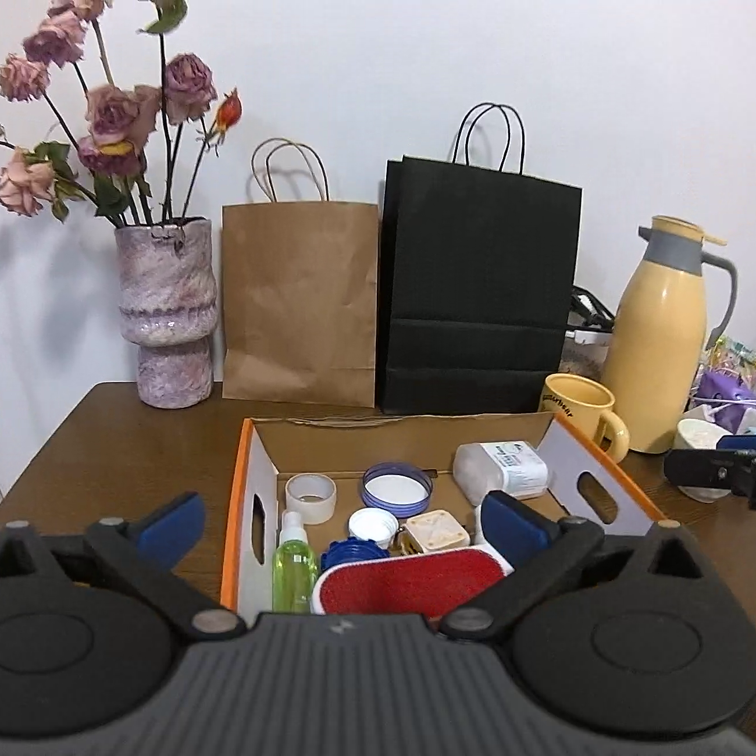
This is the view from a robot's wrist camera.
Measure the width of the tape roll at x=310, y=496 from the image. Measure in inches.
1.8 in, roughly.
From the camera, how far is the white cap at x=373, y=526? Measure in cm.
34.0 cm from the camera.
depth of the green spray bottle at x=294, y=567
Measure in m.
Somewhere near 0.282 m.
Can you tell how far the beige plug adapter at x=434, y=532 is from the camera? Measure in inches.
The depth is 12.4 in.
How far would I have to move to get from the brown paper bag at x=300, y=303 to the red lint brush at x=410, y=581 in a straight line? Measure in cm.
My estimate is 38.2 cm.
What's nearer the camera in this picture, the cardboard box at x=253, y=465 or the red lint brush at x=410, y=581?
The red lint brush sits closer.
